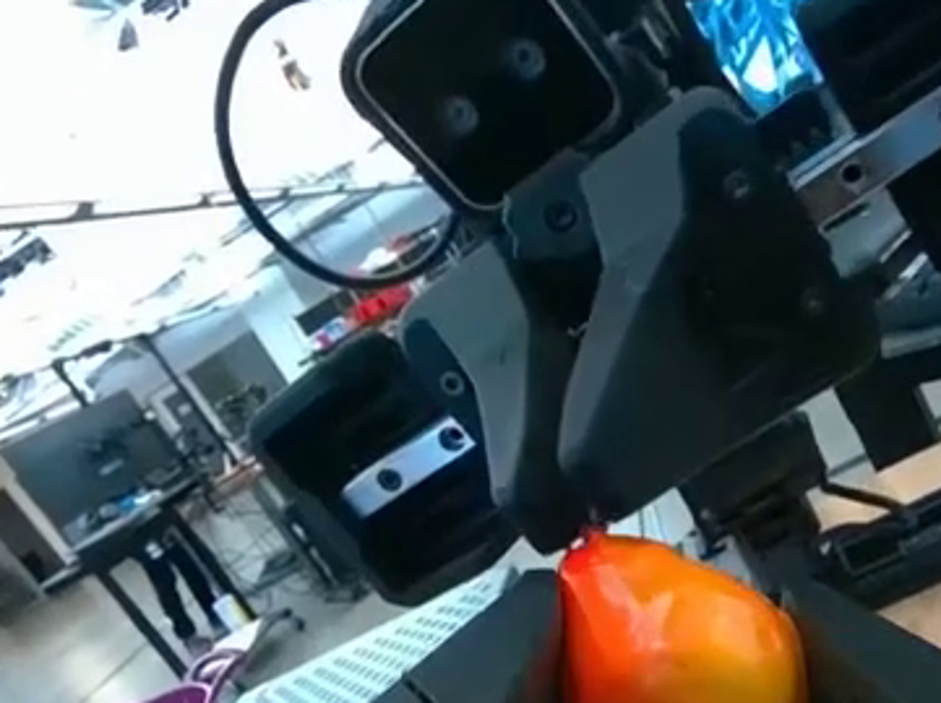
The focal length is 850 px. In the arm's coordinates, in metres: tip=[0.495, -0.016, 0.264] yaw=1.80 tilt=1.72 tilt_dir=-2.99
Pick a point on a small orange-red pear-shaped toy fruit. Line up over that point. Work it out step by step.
Small orange-red pear-shaped toy fruit: at (684, 699)
Going straight down, the gripper lands at: (674, 610)
Error right in the image ≈ -0.001 m
Error up in the image ≈ -0.022 m
Image right, in the arm's axes = (cos(yaw), sin(yaw)) = (cos(1.80), sin(1.80)) = (-0.227, 0.974)
Image up, in the arm's axes = (-sin(yaw), cos(yaw)) = (-0.974, -0.227)
Move = error right × image right + error up × image up = -0.001 × (-0.227, 0.974) + (-0.022) × (-0.974, -0.227) = (0.022, 0.004) m
Goal = tip + move = (0.495, -0.016) + (0.022, 0.004) = (0.517, -0.012) m
Length of the move = √(0.022² + 0.004²) = 0.022 m
Already lined up (within 0.02 m)? 0.022 ≥ 0.02, so no
